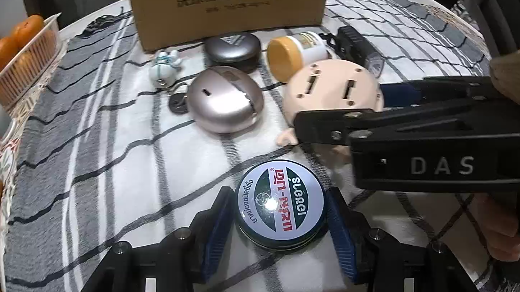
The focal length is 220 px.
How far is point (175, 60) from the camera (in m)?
0.189
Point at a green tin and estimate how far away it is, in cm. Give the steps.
Pixel: (279, 208)
Endpoints: (234, 206), (326, 203)
Apparent span = √((326 − 234)² + (206 − 203)²) = 92 px
True span ≈ 4.6 cm
Distance = focal length × true span / apparent span = 220 × 4.6 / 92 = 11.0 cm
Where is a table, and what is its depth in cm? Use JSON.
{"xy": [101, 179], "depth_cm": 12.1}
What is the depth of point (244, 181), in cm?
11.2
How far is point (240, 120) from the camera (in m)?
0.139
